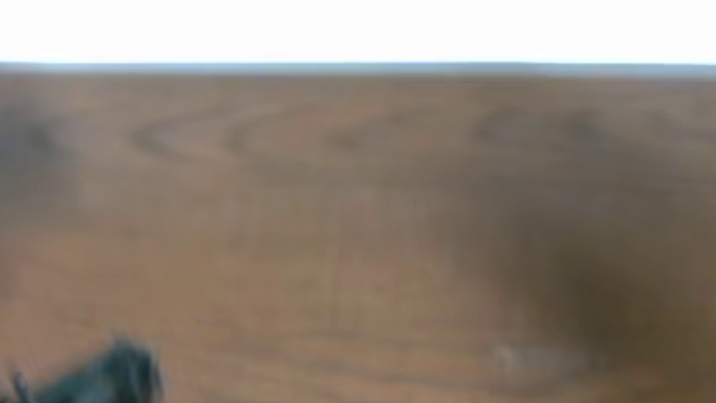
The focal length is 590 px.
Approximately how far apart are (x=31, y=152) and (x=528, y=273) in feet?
1.610

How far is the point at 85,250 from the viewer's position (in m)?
0.536

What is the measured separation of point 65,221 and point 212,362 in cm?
20.7

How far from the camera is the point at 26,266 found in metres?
0.534

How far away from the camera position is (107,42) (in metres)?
0.656

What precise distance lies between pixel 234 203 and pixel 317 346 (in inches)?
6.30

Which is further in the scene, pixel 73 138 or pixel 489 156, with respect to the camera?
pixel 73 138

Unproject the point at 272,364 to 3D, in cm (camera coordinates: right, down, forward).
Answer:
(-6.2, 12.1, 45.3)

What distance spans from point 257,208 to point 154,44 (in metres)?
0.244

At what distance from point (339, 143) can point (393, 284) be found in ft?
0.522

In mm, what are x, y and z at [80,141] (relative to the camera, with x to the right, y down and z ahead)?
(-271, -60, 612)

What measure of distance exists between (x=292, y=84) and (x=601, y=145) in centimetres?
31.8

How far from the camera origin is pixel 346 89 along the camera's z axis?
23.87 inches

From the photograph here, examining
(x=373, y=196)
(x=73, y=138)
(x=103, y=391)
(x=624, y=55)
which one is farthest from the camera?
(x=73, y=138)

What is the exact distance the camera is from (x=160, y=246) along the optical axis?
0.527 metres

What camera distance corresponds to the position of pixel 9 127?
2.088 feet

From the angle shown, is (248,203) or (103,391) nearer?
(103,391)

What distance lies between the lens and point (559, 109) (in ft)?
1.813

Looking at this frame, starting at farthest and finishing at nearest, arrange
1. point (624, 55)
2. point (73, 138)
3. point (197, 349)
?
point (73, 138)
point (624, 55)
point (197, 349)

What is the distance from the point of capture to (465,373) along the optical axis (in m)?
0.426

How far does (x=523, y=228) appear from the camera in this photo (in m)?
0.486

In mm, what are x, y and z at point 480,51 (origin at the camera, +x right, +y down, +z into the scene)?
(126, -154, 586)
